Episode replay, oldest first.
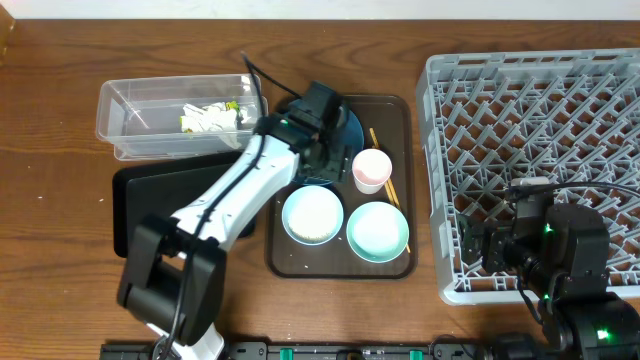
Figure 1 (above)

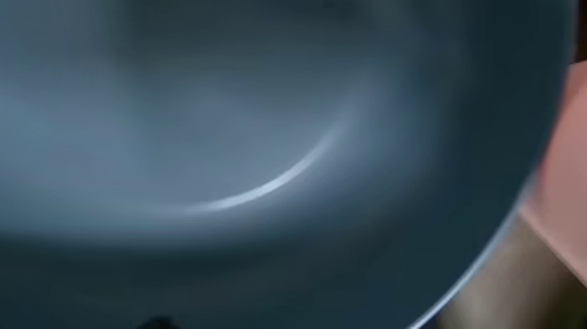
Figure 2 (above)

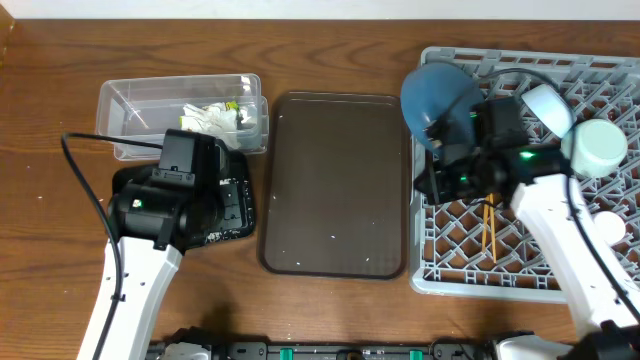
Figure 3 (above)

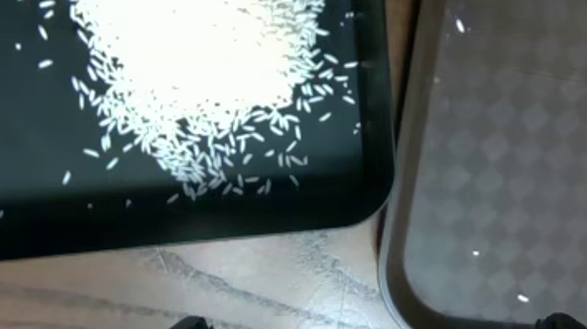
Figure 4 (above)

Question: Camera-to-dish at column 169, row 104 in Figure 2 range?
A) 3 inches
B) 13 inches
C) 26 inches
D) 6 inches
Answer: D

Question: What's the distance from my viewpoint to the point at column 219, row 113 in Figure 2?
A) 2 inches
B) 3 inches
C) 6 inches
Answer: C

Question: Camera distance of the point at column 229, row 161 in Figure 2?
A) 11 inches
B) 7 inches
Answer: B

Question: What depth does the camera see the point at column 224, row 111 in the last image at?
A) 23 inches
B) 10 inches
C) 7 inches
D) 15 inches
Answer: B

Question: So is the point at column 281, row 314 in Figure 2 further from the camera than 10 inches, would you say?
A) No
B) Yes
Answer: A

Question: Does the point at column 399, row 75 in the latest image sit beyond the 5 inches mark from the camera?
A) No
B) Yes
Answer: B

